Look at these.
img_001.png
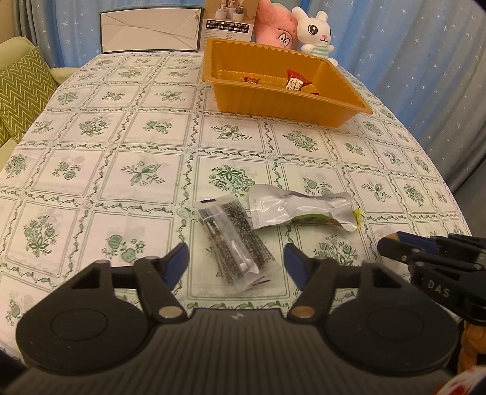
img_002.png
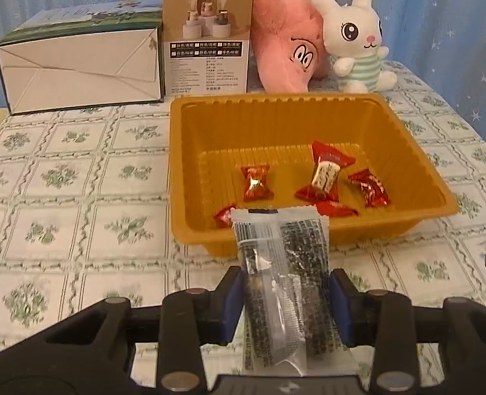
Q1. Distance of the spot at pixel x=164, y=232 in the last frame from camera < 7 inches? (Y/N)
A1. N

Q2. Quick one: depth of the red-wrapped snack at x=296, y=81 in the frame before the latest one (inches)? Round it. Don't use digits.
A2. Fourteen inches

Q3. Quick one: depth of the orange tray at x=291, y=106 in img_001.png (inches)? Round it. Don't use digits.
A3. Twelve inches

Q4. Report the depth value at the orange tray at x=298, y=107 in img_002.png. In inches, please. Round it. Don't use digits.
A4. Seventeen inches

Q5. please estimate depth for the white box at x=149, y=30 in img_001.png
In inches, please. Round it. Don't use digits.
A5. Seventeen inches

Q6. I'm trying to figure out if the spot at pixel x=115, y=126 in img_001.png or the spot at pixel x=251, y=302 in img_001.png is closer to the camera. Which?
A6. The spot at pixel x=251, y=302 in img_001.png

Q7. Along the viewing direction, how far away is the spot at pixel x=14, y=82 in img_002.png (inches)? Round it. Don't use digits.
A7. Nineteen inches

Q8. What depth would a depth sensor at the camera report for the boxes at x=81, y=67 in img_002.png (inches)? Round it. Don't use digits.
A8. Nineteen inches

